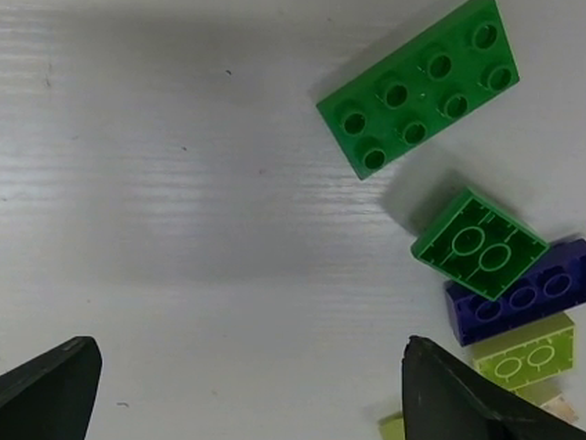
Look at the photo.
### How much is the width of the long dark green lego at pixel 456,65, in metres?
approximately 0.032 m

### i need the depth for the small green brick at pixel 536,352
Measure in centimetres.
approximately 25.4 cm

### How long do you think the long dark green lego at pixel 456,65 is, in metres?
approximately 0.063 m

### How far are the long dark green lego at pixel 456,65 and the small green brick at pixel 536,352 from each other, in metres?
approximately 0.145 m

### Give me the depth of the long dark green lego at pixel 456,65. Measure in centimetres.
approximately 17.7 cm

